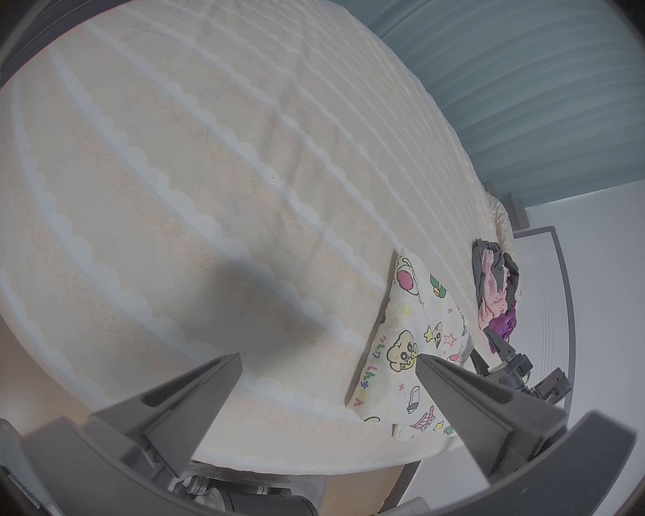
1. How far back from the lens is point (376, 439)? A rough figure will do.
18 centimeters
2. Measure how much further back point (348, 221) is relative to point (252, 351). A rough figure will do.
8 centimeters
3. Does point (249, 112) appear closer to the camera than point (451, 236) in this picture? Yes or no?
Yes
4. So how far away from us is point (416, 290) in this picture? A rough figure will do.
22 centimeters
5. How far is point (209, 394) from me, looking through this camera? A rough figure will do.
6 centimeters
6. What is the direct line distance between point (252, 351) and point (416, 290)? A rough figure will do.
19 centimeters
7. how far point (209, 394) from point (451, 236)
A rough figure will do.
51 centimeters
